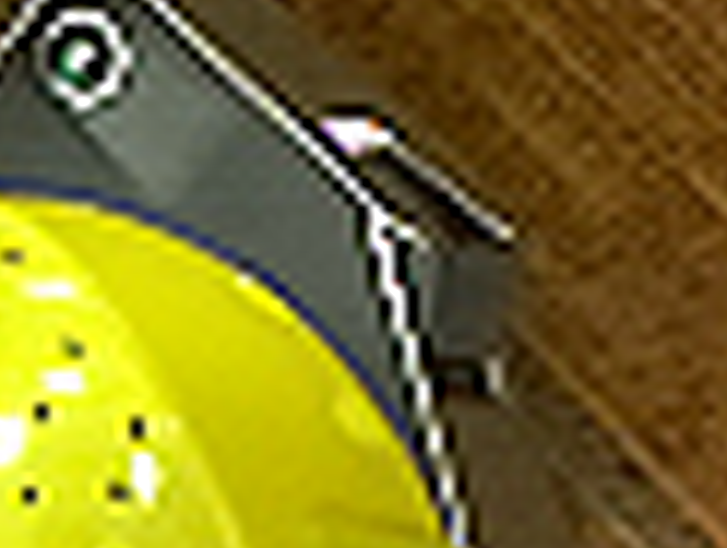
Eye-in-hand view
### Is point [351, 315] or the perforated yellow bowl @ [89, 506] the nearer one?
The perforated yellow bowl @ [89, 506]

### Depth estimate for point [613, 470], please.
918 millimeters

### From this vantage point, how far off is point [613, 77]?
843 millimeters

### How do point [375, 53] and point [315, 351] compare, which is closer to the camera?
Point [315, 351]

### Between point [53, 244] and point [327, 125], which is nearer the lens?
Point [53, 244]

